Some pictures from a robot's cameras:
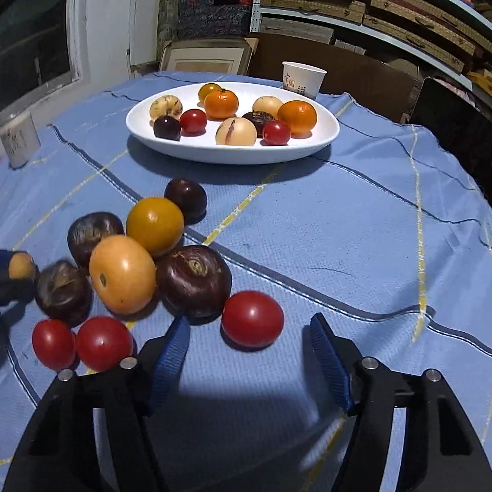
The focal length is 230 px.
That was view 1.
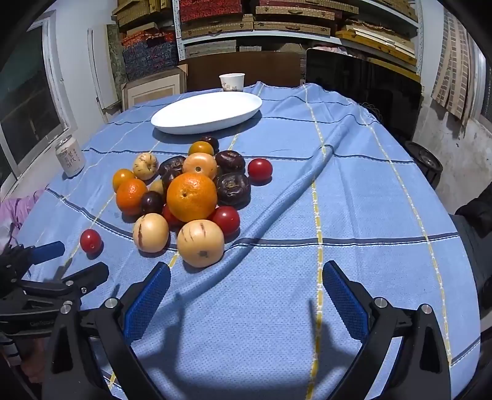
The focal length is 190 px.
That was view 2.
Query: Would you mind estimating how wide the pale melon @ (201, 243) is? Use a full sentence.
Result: From the image, the width of the pale melon @ (201, 243) is estimated at 4 centimeters.
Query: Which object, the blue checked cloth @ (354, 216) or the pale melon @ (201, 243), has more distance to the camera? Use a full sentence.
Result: Of the blue checked cloth @ (354, 216) and the pale melon @ (201, 243), the one with the larger depth is the blue checked cloth.
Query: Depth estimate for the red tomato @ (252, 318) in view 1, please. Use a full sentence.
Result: The red tomato @ (252, 318) in view 1 appears at a camera distance of 11 centimeters.
